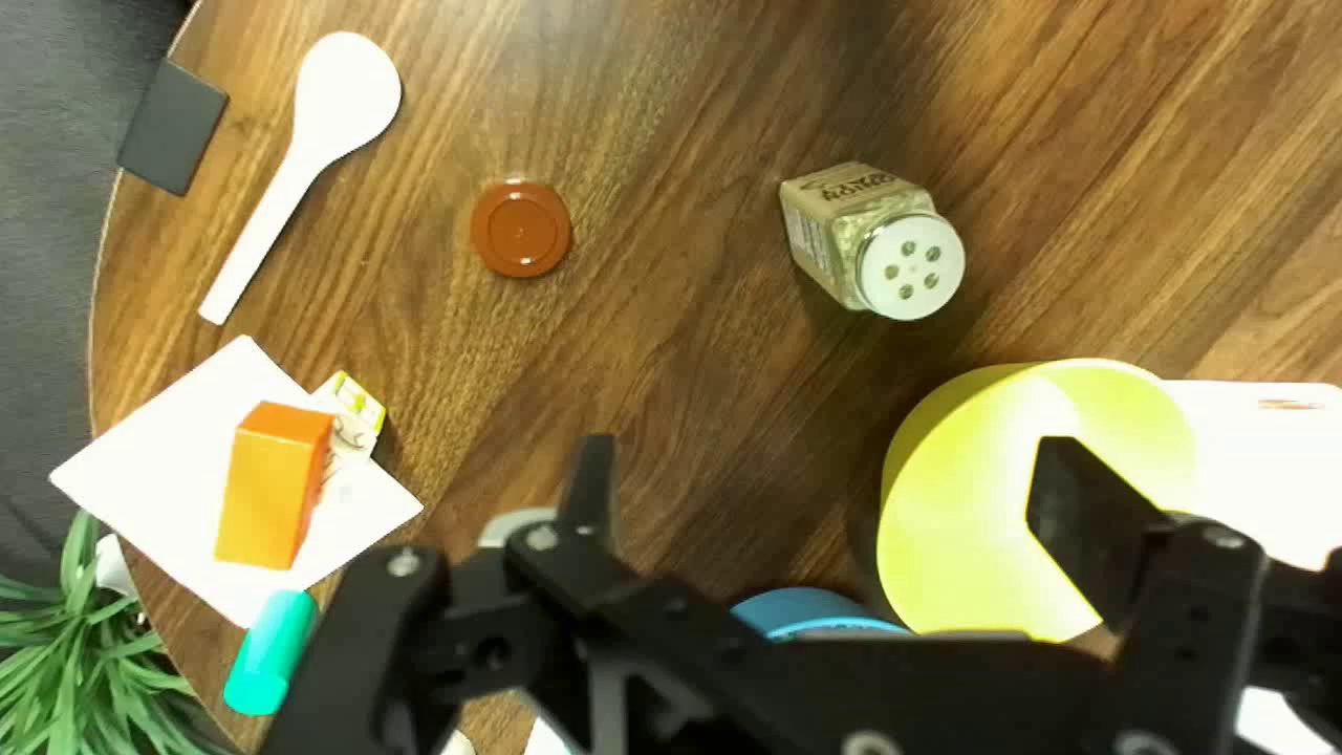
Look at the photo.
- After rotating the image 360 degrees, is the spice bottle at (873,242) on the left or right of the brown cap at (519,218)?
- right
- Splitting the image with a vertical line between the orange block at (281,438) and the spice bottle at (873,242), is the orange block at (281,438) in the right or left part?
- left
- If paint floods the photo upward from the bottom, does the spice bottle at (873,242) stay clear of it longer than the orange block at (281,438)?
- yes
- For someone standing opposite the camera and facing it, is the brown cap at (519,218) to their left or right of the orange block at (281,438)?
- left
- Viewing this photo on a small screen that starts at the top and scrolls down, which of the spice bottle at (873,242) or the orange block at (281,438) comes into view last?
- the orange block
